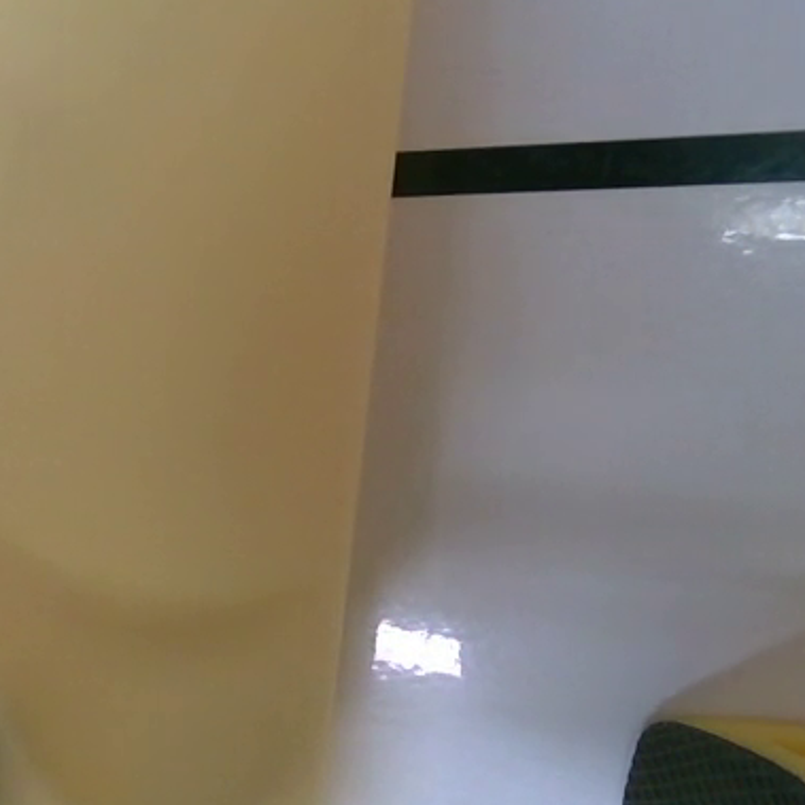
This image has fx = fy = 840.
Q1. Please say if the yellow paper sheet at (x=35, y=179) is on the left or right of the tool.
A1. left

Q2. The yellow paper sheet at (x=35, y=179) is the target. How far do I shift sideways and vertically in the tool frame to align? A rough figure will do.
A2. 3 cm left / 6 cm up

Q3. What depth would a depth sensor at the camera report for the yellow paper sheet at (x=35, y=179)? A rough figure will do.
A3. 7 cm

